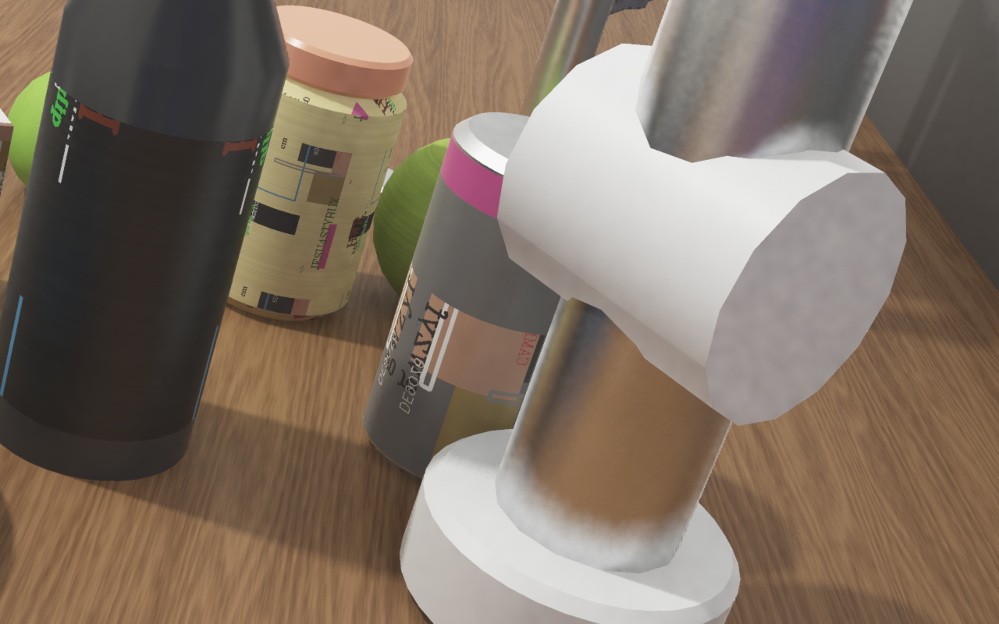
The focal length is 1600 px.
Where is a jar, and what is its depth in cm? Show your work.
Location: (321, 165)
Edges: (297, 321), (348, 16)
Span in pixels = √((348 - 297)² + (321 - 16)²) = 309 px
Actual span ≈ 12.3 cm
Depth = focal length × actual span / span in pixels = 1600 × 12.3 / 309 = 63.7 cm
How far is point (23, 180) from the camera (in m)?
0.66
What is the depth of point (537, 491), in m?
0.48
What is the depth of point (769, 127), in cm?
42.1
